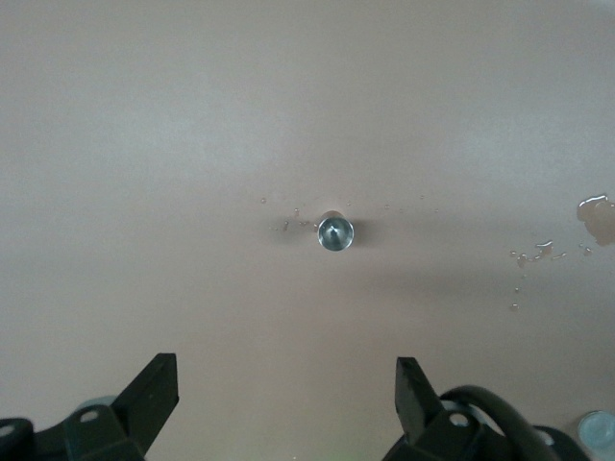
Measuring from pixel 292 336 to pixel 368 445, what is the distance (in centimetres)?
25.1

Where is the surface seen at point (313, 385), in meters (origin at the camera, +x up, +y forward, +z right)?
(-0.269, 0.662, 0.006)

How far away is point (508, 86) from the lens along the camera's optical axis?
0.572 m

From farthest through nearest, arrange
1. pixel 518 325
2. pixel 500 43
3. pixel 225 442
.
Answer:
pixel 225 442 > pixel 518 325 > pixel 500 43

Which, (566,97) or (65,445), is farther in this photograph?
(566,97)

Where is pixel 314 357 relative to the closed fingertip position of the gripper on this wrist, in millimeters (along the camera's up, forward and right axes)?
(-154, 489, 18)

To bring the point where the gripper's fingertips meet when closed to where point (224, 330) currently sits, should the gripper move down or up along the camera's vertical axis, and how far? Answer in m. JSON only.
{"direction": "down", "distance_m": 0.106}

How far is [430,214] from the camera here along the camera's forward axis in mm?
608

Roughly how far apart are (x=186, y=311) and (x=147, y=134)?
303mm

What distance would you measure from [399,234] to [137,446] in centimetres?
54.4

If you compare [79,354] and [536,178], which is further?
[79,354]

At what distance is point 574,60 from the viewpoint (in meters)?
0.564

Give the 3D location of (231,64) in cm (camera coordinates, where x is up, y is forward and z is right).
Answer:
(26.5, 57.7, -12.3)

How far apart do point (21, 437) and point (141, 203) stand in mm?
562

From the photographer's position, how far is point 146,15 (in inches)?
22.37

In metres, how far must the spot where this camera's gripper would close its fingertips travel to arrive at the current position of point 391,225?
0.476

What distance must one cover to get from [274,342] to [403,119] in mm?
430

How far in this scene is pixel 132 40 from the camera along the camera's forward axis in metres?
0.575

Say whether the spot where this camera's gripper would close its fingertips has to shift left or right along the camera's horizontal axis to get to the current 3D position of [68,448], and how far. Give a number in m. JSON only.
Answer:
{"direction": "left", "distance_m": 0.055}

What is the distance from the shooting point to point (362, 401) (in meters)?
0.664

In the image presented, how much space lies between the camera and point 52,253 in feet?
2.083

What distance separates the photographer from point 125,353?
662 mm

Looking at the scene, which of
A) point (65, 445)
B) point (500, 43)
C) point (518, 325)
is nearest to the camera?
point (65, 445)

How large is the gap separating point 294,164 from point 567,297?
0.510 meters

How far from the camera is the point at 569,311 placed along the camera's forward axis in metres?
0.628

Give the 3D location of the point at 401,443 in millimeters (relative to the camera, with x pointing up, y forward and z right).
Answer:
(-54, 96, 23)

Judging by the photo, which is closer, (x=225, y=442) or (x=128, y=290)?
(x=128, y=290)
